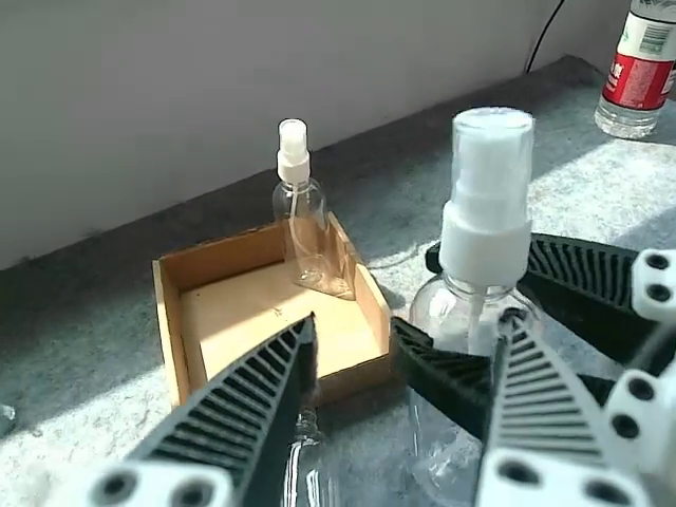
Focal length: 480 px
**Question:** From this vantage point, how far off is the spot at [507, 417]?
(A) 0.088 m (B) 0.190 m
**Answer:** A

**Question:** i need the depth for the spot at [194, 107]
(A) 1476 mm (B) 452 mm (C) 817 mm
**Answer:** B

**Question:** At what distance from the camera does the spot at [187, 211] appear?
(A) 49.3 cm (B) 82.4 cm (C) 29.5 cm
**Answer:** A

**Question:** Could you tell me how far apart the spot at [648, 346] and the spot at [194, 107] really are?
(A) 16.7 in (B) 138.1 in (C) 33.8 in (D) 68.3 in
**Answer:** A

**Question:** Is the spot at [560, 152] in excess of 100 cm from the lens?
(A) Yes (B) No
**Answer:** B

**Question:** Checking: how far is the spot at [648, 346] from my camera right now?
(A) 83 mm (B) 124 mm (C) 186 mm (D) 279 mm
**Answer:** B

